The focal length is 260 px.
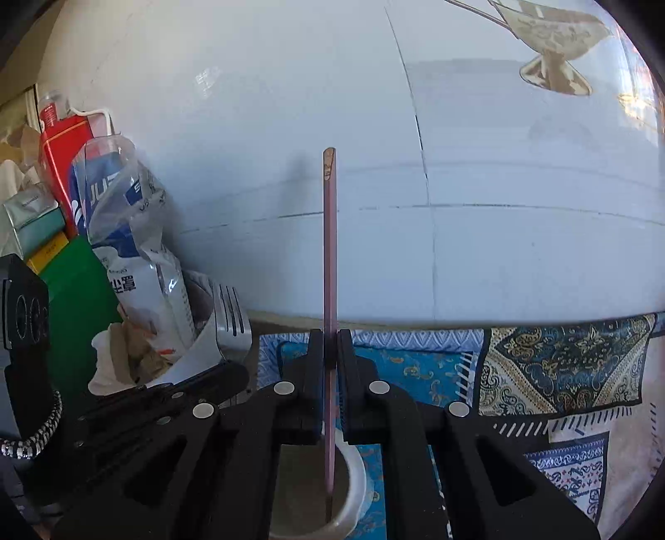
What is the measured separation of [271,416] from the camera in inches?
2.52

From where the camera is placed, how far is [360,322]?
0.862 ft

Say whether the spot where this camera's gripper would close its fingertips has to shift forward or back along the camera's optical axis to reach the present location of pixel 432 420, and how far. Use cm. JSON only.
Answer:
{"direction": "back", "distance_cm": 6.6}

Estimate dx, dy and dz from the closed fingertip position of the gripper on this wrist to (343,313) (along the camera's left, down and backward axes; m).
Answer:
(-0.017, 0.004, -0.134)

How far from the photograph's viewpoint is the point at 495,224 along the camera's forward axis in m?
0.145

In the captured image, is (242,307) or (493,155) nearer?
(493,155)

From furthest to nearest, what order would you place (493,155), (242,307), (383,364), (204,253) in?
(242,307), (204,253), (383,364), (493,155)

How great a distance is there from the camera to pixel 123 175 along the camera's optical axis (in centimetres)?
15.4

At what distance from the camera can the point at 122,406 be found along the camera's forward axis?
97 mm

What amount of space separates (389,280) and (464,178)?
107mm

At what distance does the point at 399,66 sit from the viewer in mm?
106

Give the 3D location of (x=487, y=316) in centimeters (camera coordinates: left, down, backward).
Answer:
(-14.5, 3.7, -19.4)

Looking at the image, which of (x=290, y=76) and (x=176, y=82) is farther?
(x=176, y=82)

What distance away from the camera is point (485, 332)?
18.8cm

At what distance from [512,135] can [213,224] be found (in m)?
0.277

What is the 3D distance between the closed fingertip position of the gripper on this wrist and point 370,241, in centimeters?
9.8

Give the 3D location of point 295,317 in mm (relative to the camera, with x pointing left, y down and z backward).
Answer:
(36, 50, -300)

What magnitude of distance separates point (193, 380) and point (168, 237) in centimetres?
25.9

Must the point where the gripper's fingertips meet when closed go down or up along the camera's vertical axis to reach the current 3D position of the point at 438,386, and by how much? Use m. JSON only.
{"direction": "down", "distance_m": 0.076}

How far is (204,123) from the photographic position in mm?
175

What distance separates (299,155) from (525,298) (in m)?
0.215

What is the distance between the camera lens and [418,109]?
121 millimetres

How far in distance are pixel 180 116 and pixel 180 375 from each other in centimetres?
24.6

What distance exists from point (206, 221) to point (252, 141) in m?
0.118

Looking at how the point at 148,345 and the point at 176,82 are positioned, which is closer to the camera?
the point at 176,82

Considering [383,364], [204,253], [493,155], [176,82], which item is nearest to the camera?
[493,155]

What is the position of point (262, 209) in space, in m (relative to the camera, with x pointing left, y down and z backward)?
(0.055, -0.058, -0.217)
